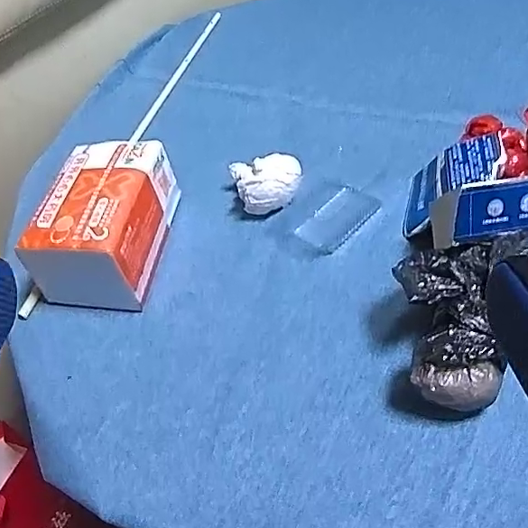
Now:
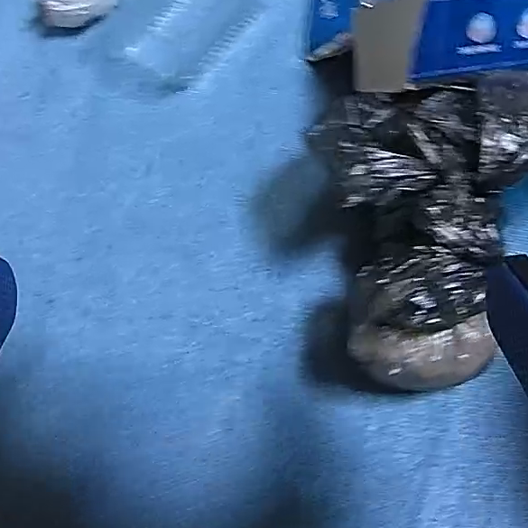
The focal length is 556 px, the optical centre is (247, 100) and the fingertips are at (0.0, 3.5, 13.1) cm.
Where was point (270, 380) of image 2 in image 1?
[367, 410]
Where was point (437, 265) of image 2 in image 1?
[462, 333]
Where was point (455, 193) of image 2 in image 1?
[473, 297]
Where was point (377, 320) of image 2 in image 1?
[424, 361]
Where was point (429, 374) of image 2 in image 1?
[455, 394]
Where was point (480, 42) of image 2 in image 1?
[496, 216]
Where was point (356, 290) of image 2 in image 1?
[417, 353]
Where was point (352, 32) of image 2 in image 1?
[430, 217]
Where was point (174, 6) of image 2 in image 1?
[325, 204]
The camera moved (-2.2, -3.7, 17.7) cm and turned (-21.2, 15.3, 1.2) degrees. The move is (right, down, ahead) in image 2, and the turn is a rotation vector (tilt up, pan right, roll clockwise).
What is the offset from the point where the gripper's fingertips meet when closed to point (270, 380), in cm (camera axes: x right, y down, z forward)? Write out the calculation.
Match in image 1: (367, 410)
Lens distortion: too large to triangulate
Depth ≈ 19.5 cm
Right of the camera ≈ 0.9 cm
Down from the camera ≈ 10.8 cm
Offset = (right, down, depth) − fingertips = (0.9, 10.8, 19.5) − (0.0, 3.5, 13.1) = (0.9, 7.3, 6.4) cm
If I closed now, would that point be between the fingertips? no
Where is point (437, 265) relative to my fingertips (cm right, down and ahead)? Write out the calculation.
Match in image 1: (462, 333)
Lens distortion: too large to triangulate
Depth ≈ 17.4 cm
Right of the camera ≈ 6.4 cm
Down from the camera ≈ 5.6 cm
Offset = (right, down, depth) − fingertips = (6.4, 5.6, 17.4) − (0.0, 3.5, 13.1) = (6.4, 2.1, 4.3) cm
If I closed now, would that point be between the fingertips? no
